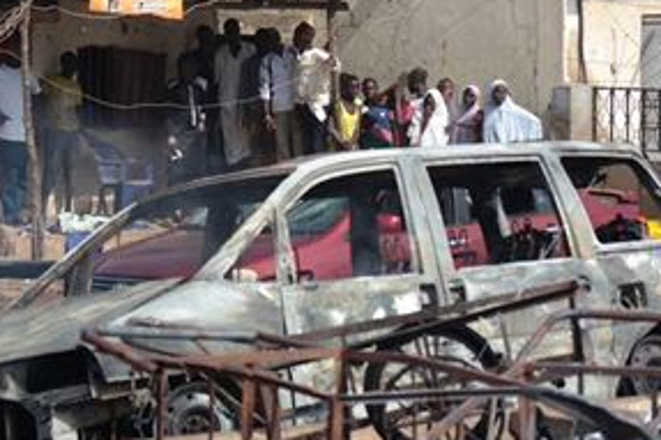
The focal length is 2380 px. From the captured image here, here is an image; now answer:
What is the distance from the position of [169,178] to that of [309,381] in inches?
581

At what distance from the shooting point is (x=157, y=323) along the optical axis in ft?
35.4

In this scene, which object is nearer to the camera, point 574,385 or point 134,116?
point 574,385

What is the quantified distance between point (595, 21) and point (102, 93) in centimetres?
587

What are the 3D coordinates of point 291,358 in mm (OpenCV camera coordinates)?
(-147, 519, 8926)

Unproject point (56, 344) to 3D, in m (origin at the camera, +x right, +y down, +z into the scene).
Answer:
(-1.34, 0.61, 11.66)

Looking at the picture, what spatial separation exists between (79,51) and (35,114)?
1.44 meters

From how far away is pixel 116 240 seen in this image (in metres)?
14.6

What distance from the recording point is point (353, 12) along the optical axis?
29128 mm

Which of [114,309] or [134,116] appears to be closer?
[114,309]

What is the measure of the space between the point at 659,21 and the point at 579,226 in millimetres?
16030

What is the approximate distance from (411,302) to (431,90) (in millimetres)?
13831

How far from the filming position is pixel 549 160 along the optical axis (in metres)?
13.4

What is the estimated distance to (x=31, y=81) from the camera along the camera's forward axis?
24272 millimetres

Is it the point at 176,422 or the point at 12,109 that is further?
the point at 12,109

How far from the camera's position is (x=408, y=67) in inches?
1131

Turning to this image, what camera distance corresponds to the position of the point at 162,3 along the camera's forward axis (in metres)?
24.3

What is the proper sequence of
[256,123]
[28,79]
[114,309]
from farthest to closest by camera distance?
[256,123] → [28,79] → [114,309]

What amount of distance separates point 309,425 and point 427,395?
7.39 ft

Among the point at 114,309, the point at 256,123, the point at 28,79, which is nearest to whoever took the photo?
the point at 114,309

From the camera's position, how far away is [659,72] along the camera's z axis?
28.9m

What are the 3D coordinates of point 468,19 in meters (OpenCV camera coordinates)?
(1.64, -2.38, 28.23)

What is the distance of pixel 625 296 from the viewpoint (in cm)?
1334
